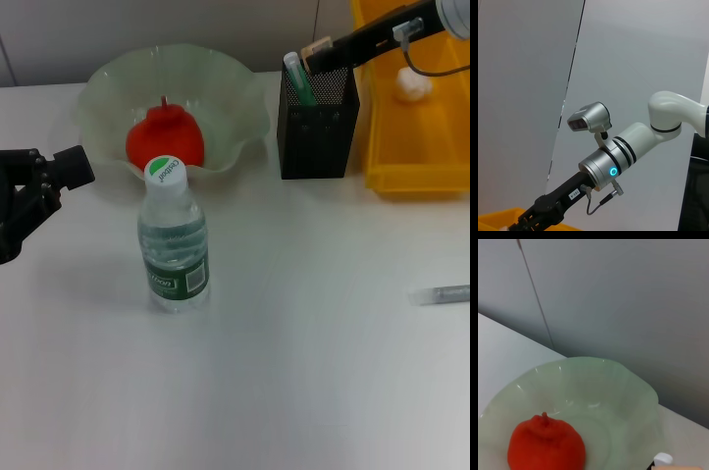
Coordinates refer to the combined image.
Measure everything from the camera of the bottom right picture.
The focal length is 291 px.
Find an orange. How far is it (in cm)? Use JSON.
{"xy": [546, 448], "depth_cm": 30.6}
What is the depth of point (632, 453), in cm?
33.3
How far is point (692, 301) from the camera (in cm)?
31.4
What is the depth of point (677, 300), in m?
0.324
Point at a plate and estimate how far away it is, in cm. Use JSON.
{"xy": [609, 383], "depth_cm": 39.0}
